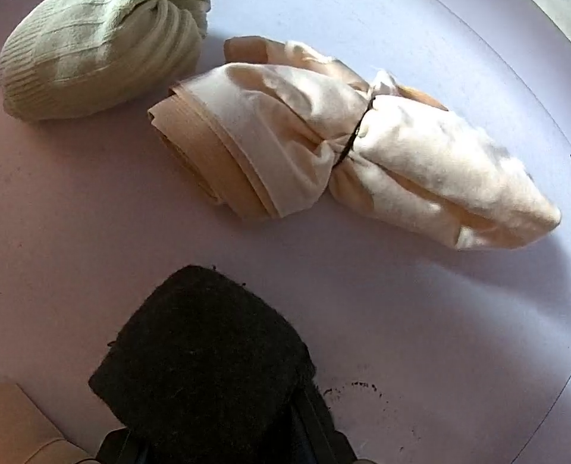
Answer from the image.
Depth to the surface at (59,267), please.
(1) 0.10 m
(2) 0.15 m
2

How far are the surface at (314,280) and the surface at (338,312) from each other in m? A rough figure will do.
0.02 m

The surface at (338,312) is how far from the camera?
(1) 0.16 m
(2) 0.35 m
1

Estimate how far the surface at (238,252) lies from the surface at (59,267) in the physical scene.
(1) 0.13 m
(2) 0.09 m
2

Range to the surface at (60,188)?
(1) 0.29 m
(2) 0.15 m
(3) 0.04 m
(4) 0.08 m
2

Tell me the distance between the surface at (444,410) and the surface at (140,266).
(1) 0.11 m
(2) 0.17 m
2

